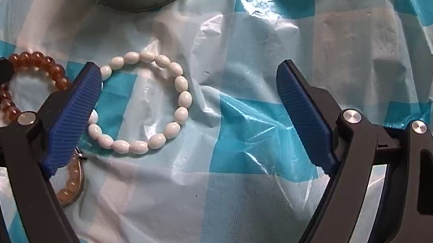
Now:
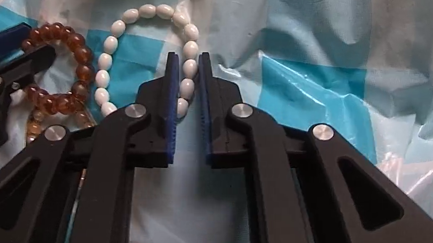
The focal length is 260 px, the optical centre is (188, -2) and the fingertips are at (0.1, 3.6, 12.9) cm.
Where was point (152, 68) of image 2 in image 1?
[127, 98]
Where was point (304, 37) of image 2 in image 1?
[255, 80]
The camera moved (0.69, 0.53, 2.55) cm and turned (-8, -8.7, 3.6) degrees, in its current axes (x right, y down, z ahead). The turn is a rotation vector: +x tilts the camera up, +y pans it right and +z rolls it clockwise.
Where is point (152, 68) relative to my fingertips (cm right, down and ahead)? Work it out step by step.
Same point in image 1: (127, 98)
Lens distortion: too large to triangulate
Depth ≈ 12.4 cm
Right of the camera ≈ -1.8 cm
Down from the camera ≈ 3.5 cm
Offset = (right, down, depth) - fingertips = (-1.8, 3.5, 12.4) - (0.1, 3.6, 12.9) = (-1.9, -0.1, -0.5) cm
Is that point where the fingertips would close? yes
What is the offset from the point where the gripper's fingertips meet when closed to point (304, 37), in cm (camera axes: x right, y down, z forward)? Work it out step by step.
Same point in image 1: (255, 80)
Lens distortion: too large to triangulate
Depth ≈ 11.6 cm
Right of the camera ≈ 5.6 cm
Down from the camera ≈ 1.9 cm
Offset = (right, down, depth) - fingertips = (5.6, 1.9, 11.6) - (0.1, 3.6, 12.9) = (5.5, -1.7, -1.3) cm
Is that point where the fingertips would close? no
